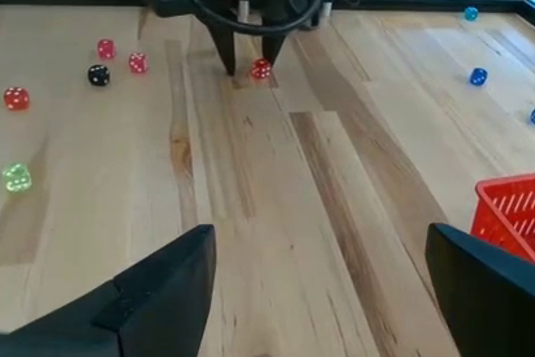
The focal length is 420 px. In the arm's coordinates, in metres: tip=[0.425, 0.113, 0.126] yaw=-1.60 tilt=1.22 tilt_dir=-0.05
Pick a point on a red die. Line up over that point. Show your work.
Red die: pixel (259, 69)
Where the gripper would land: below the image
Error right in the image: about -0.033 m
Error up in the image: about 0.298 m
Image right, in the arm's axes = (cos(yaw), sin(yaw)) = (cos(-1.60), sin(-1.60)) = (-0.029, -1.000)
Image up, in the arm's axes = (-sin(yaw), cos(yaw)) = (1.000, -0.029)
Move = error right * image right + error up * image up = -0.033 * (-0.029, -1.000) + 0.298 * (1.000, -0.029) = (0.299, 0.024) m
Goal = tip + move = (0.425, 0.113) + (0.299, 0.024) = (0.724, 0.137) m
Length of the move = sqrt(0.299^2 + 0.024^2) = 0.300 m
Lined up to begin with (within 0.02 m)? 0.300 >= 0.02, so no
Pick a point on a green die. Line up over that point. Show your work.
Green die: pixel (17, 177)
Where the gripper would land: below the image
Error right in the image: about -0.182 m
Error up in the image: about 0.131 m
Image right, in the arm's axes = (cos(yaw), sin(yaw)) = (cos(-1.60), sin(-1.60)) = (-0.029, -1.000)
Image up, in the arm's axes = (-sin(yaw), cos(yaw)) = (1.000, -0.029)
Move = error right * image right + error up * image up = -0.182 * (-0.029, -1.000) + 0.131 * (1.000, -0.029) = (0.136, 0.178) m
Goal = tip + move = (0.425, 0.113) + (0.136, 0.178) = (0.561, 0.291) m
Length of the move = sqrt(0.136^2 + 0.178^2) = 0.224 m
Lined up to begin with (within 0.02 m)? 0.224 >= 0.02, so no
